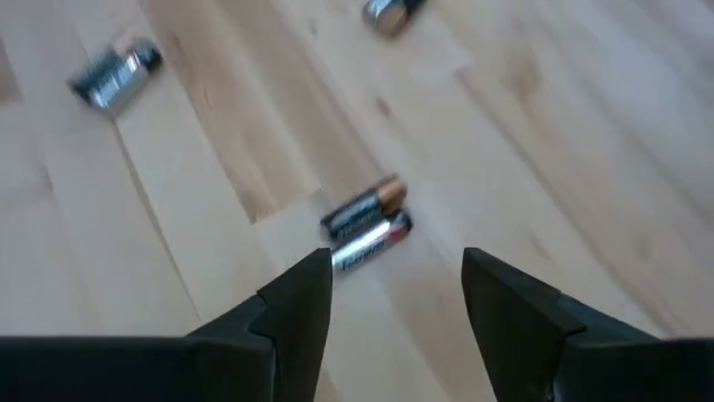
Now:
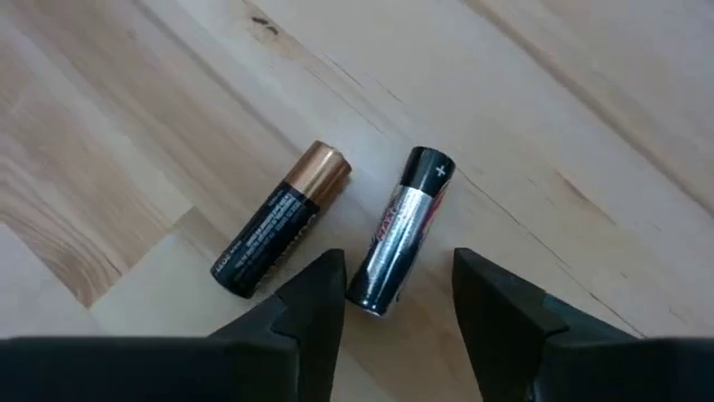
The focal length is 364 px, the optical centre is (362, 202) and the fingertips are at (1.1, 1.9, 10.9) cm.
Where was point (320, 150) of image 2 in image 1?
[396, 174]
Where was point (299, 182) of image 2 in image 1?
[379, 191]
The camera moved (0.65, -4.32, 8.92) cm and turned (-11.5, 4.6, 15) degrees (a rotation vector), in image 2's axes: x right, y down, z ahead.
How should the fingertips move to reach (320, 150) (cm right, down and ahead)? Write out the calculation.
Match in image 1: (396, 174)
Lens distortion: small
Without the rotation = (396, 174) rotated by (11.5, -4.6, -15) degrees = (349, 95)
Parallax in y = 95 − 150 = -55 px
Pixels from centre = 95 − 202 = -107 px
Depth = (focal length × move down − pixels from centre × move ahead) ÷ parallax = (364 × (-4.32) − (-107) × 8.92) ÷ (-55) = (-1572.48 − (-954.44)) ÷ (-55) = -618.04 ÷ (-55) = 11.2 cm
Right of the camera = (x − centre x) × depth ÷ focal length = (320 − 362) × 11.2 ÷ 364 = -1.3 cm
Down from the camera = (y − centre y) × depth ÷ focal length = (150 − 202) × 11.2 ÷ 364 = -1.6 cm
From the fingertips = (right, down, depth) − fingertips = (-1.3, -1.6, 11.2) − (1.1, 1.9, 10.9) = (-2.4, -3.5, 0.3) cm
Between the fingers? no
